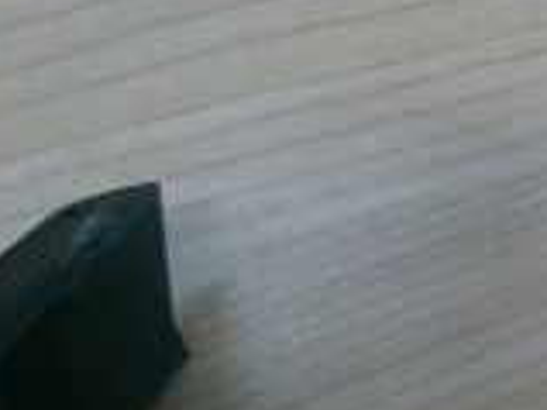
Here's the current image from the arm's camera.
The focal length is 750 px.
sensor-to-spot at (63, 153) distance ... 12.3 centimeters
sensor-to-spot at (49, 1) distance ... 13.7 centimeters
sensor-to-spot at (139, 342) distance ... 8.6 centimeters
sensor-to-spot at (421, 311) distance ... 10.1 centimeters
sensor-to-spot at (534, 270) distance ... 10.0 centimeters
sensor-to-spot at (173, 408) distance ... 10.2 centimeters
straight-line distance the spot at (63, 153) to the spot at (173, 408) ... 4.5 centimeters
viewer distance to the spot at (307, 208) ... 11.1 centimeters
